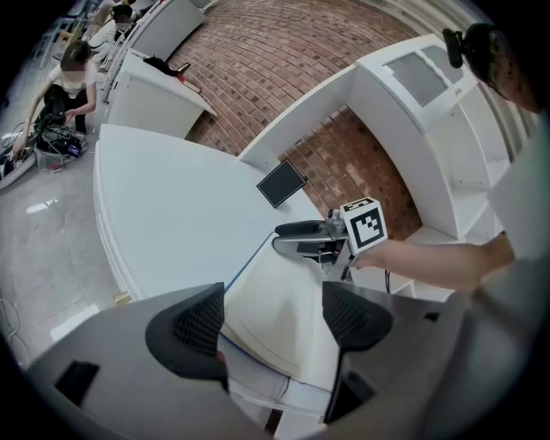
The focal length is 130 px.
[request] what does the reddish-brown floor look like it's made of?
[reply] brick or brick-look tiles
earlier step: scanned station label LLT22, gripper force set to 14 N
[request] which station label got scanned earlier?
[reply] The station label scanned was LLT22.
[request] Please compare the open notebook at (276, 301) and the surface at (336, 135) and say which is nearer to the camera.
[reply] The open notebook at (276, 301)
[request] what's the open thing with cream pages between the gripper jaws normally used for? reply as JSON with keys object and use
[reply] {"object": "open notebook", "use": "writing or reading"}
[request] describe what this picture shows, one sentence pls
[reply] A wrist-style fisheye view of a white curved desk where gripper jaws and a second hand-held gripper with a marker cube are over an open book, with people and white furniture in the background.
